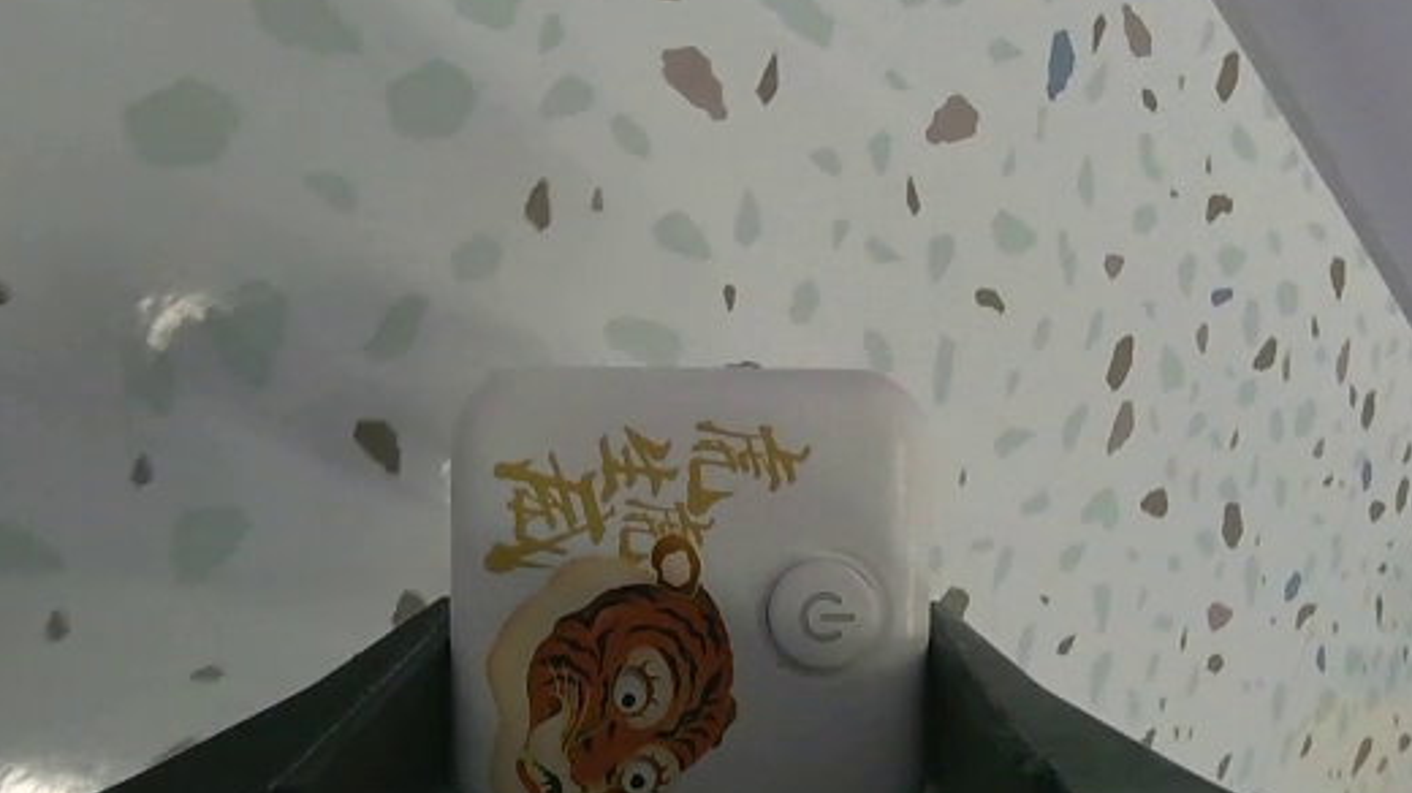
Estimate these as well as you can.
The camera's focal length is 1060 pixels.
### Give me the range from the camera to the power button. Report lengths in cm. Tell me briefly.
11.7 cm.

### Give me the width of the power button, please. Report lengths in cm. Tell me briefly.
1.2 cm or so.

